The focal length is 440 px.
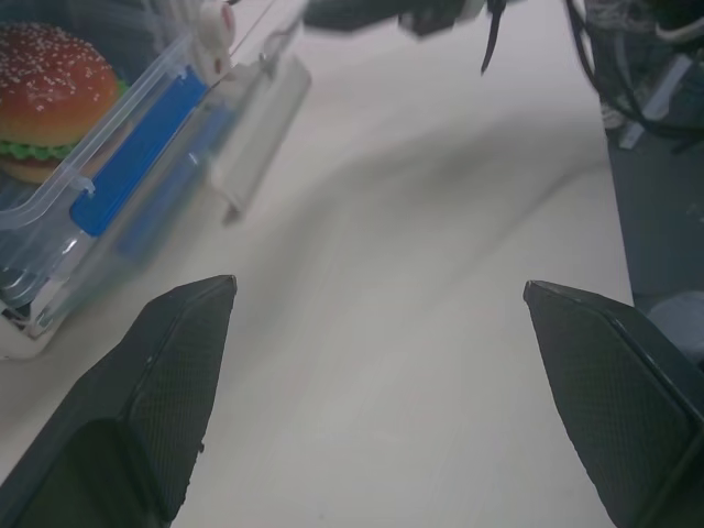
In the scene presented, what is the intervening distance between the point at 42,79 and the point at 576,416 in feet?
1.102

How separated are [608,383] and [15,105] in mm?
336

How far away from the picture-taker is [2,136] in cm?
26.8

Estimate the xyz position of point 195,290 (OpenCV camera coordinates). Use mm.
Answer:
(-31, 5, 85)

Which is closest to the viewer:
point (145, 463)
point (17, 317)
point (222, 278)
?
point (145, 463)

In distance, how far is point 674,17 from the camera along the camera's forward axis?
0.905 ft

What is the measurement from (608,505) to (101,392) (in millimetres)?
79

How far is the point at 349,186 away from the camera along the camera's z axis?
35.3 centimetres

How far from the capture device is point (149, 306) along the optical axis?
8.0cm

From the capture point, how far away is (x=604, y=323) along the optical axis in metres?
0.073

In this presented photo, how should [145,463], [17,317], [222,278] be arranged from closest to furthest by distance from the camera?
[145,463]
[222,278]
[17,317]

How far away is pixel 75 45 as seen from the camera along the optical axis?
290 mm

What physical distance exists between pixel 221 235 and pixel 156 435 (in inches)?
10.93

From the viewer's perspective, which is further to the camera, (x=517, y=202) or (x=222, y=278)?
(x=517, y=202)

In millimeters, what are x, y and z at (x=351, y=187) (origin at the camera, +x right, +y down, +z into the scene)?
(0, -63, 352)

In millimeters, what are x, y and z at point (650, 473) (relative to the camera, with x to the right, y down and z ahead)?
(44, 30, 62)

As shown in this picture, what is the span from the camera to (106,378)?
0.060 m

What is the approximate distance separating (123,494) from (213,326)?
1.28 inches

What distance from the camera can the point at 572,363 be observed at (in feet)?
0.266

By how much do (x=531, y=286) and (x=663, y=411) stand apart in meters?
0.040

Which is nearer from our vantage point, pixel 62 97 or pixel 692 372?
pixel 692 372

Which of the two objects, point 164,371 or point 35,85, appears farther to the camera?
point 35,85

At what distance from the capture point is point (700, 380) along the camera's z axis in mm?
61
